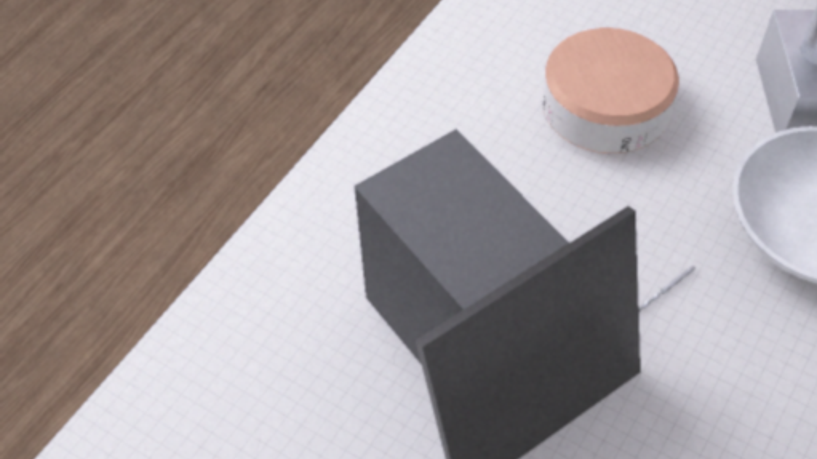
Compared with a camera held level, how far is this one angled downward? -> about 54°
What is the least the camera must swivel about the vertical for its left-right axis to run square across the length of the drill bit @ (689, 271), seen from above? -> about 53°
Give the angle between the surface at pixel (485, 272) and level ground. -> about 0°
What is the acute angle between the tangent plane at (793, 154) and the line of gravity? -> about 41°
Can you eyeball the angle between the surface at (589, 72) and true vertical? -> about 90°
